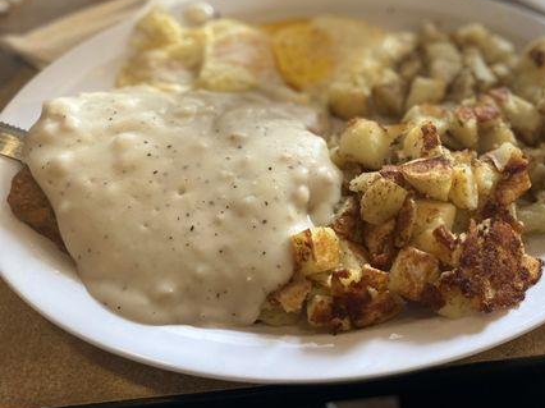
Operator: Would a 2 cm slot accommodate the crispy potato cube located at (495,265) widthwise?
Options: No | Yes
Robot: No
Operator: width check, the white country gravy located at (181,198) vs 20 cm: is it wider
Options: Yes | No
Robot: No
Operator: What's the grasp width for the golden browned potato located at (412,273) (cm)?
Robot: 2.0 cm.
